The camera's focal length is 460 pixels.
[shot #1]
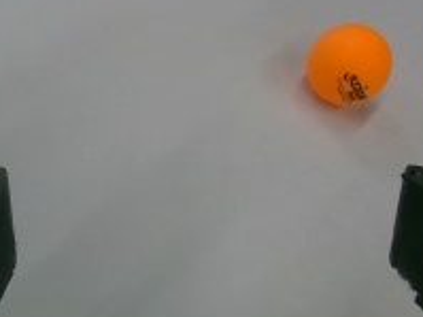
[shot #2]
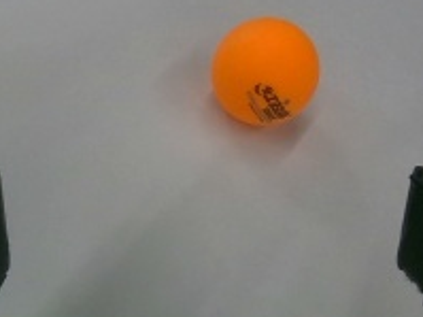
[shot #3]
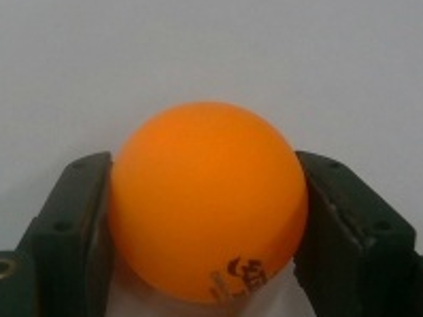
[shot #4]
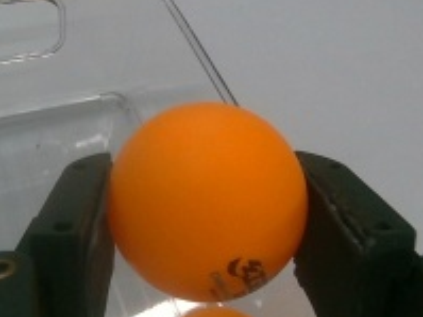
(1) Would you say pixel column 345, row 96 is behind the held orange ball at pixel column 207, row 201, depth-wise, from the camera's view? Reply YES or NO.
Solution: YES
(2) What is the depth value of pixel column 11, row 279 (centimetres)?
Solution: 6.3 cm
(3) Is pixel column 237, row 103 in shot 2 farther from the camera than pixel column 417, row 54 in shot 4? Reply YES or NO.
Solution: NO
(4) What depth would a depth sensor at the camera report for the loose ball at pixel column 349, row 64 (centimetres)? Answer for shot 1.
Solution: 22.3 cm
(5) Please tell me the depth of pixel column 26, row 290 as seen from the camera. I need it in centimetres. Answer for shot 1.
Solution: 16.1 cm
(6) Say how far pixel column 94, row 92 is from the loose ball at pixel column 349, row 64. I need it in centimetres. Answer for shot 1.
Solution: 12.0 cm
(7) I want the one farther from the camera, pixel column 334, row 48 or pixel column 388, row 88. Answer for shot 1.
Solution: Pixel column 388, row 88
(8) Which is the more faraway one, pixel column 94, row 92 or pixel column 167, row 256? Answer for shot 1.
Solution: Pixel column 94, row 92
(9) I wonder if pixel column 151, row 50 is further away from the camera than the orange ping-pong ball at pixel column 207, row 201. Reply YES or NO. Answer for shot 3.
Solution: YES
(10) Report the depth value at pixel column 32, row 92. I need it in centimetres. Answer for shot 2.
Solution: 17.2 cm
